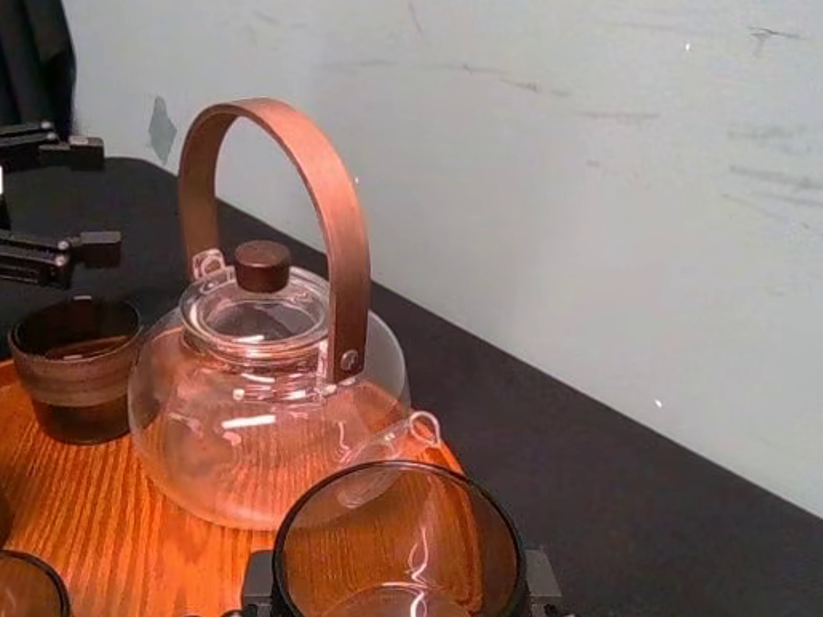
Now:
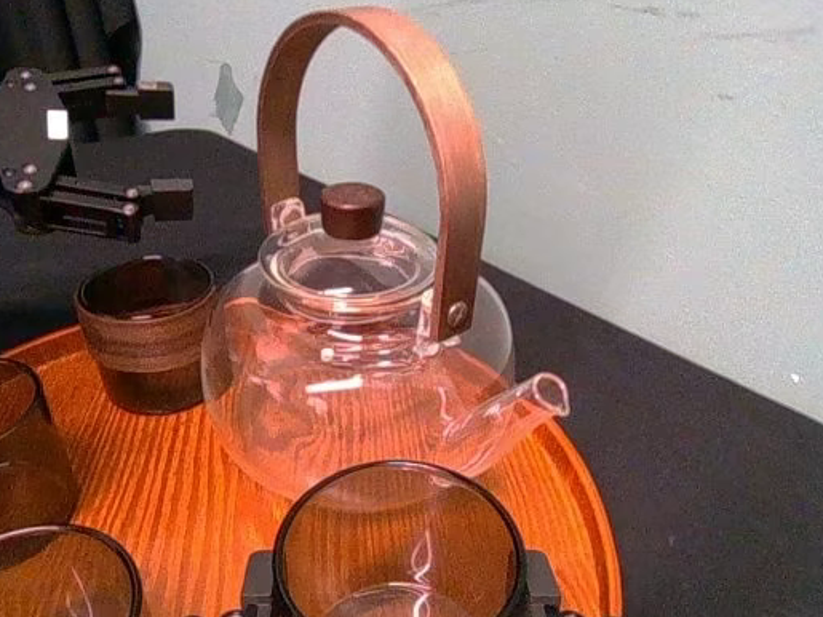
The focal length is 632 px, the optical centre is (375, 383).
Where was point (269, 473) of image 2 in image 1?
[191, 498]
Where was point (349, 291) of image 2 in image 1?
[260, 339]
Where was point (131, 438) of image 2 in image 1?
[63, 467]
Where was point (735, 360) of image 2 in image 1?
[612, 388]
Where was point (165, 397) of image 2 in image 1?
[95, 428]
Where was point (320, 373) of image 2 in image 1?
[235, 409]
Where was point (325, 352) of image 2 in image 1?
[238, 392]
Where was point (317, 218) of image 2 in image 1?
[232, 270]
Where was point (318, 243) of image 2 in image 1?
[234, 293]
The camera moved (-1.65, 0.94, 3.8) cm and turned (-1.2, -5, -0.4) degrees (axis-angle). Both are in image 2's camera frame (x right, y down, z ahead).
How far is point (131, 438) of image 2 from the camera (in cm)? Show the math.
Match in image 1: (63, 467)
Lens distortion: small
Corrected for the turn = (63, 467) rotated by (1.2, 5, 0.4) degrees = (129, 449)
Disparity in y = 449 - 438 = 11 px
Pixels from centre = 449 - 383 = 66 px
Depth = (focal length * move down - pixels from centre * move ahead) / disparity = (632 * 0.94 - 66 * 3.8) / 11 = (594.08 - 250.8) / 11 = 343.28 / 11 = 31.2 cm
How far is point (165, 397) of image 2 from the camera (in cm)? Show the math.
Match in image 1: (95, 428)
Lens distortion: small
Corrected for the turn = (95, 428) rotated by (1.2, 5, 0.4) degrees = (159, 412)
Disparity in y = 412 - 397 = 15 px
Pixels from centre = 412 - 383 = 29 px
Depth = (focal length * move down - pixels from centre * move ahead) / disparity = (632 * 0.94 - 29 * 3.8) / 15 = (594.08 - 110.2) / 15 = 483.88 / 15 = 32.3 cm
